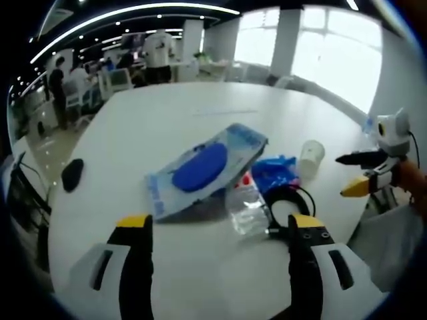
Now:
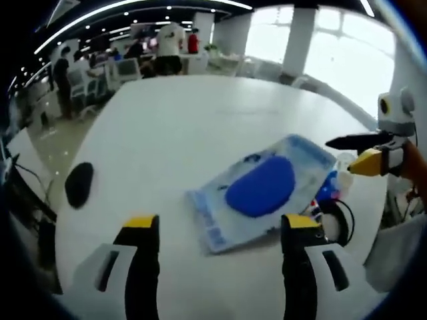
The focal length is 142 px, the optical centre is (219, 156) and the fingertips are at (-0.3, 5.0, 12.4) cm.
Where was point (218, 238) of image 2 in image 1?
[160, 209]
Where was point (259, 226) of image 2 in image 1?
[191, 199]
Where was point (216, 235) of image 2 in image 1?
[160, 207]
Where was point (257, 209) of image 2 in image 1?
[191, 185]
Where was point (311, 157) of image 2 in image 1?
[244, 141]
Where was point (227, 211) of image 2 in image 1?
[171, 189]
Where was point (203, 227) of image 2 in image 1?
[152, 201]
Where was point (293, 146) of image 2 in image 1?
[232, 133]
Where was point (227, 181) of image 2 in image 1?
[176, 166]
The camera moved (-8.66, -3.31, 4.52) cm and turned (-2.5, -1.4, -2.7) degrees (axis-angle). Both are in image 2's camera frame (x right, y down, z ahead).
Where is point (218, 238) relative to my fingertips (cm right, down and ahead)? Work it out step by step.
In image 1: (160, 209)
Lens distortion: too large to triangulate
Depth by eye ≈ 15.4 cm
Right of the camera ≈ -0.1 cm
Down from the camera ≈ 10.1 cm
Offset = (right, down, depth) - fingertips = (-0.1, 10.1, 15.4) - (-0.3, 5.0, 12.4) = (0.2, 5.1, 3.0) cm
Would closing now pinch that exact spot? no
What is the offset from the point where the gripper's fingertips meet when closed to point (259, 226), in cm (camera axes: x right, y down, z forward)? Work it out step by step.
In image 1: (191, 199)
Lens distortion: too large to triangulate
Depth by eye ≈ 15.0 cm
Right of the camera ≈ 4.9 cm
Down from the camera ≈ 8.3 cm
Offset = (right, down, depth) - fingertips = (4.9, 8.3, 15.0) - (-0.3, 5.0, 12.4) = (5.2, 3.3, 2.6) cm
Would closing now pinch that exact spot? no
